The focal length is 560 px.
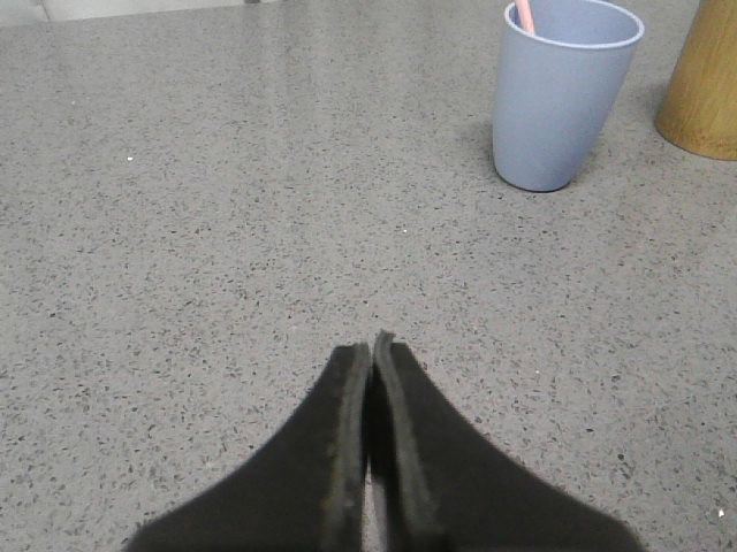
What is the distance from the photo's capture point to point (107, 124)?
0.43m

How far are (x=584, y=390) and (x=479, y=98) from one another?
28.5 centimetres

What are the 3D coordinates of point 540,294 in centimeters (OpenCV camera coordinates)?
(9.4, 2.4, 31.0)

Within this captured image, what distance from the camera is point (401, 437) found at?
81 millimetres

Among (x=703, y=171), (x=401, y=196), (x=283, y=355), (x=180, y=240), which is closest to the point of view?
(x=283, y=355)

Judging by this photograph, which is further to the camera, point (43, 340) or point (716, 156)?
point (716, 156)

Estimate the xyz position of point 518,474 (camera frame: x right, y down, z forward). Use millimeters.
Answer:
(19, 28, 71)

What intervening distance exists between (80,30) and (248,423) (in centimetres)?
48.7

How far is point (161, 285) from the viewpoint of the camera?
311 millimetres

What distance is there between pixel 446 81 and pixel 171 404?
360 mm

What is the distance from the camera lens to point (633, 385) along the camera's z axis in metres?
0.27

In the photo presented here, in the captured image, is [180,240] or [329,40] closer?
[180,240]

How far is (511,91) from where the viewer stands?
0.34 meters

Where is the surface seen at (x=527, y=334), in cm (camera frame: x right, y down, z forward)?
(8.1, 4.3, 29.0)

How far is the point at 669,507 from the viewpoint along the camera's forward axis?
0.744 feet

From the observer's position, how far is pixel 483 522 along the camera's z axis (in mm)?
60

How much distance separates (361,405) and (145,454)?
18.2 cm

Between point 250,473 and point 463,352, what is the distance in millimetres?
220

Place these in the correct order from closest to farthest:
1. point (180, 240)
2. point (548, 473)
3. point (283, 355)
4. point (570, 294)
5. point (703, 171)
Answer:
1. point (548, 473)
2. point (283, 355)
3. point (570, 294)
4. point (180, 240)
5. point (703, 171)

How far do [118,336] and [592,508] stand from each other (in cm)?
26.8

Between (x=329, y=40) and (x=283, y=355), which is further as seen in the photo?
(x=329, y=40)

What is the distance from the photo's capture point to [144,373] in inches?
10.58

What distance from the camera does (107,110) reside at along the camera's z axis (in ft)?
1.47
